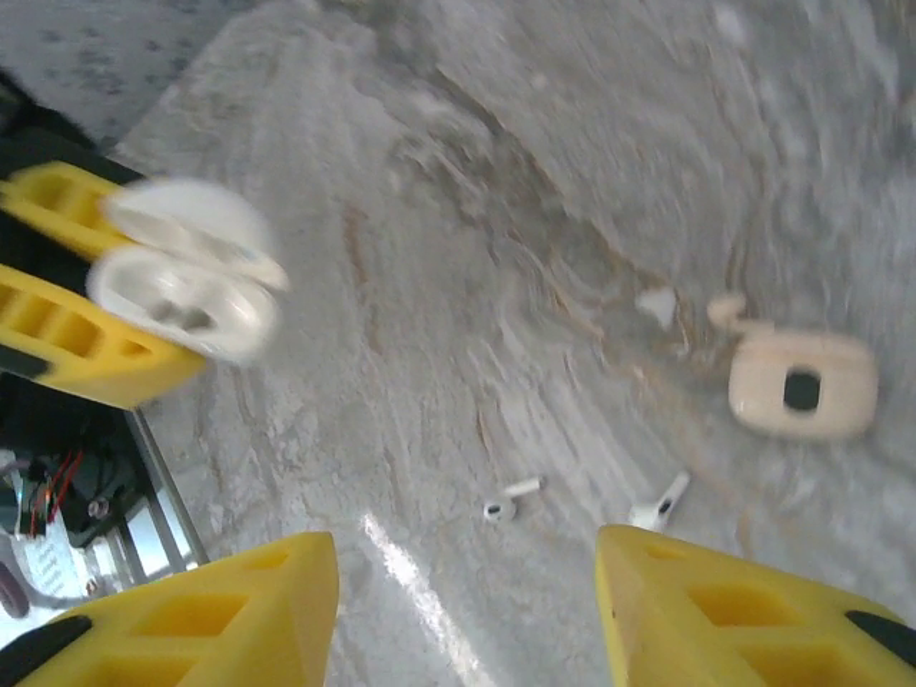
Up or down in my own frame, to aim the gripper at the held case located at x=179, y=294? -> Up.
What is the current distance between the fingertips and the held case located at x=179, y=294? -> 0.101 meters.
